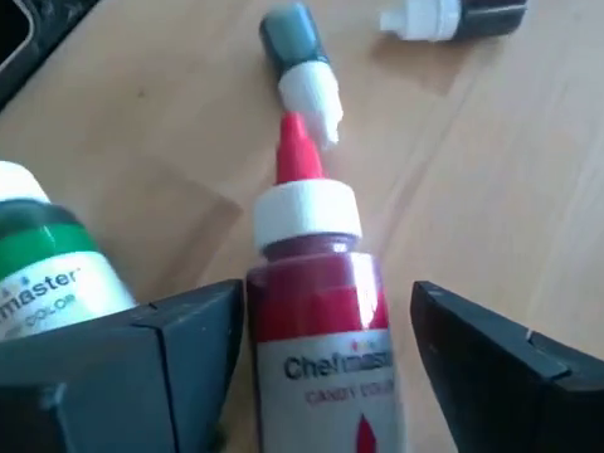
> Would pushing the green-and-white bottle at column 4, row 252 to the right, as seen from the camera, move it toward the red food coloring bottle at column 317, row 290?
Yes.
> If the red food coloring bottle at column 317, row 290 is dragged toward the green-and-white bottle at column 4, row 252, which side of the red food coloring bottle at column 317, row 290 trails, right or left?
Right.
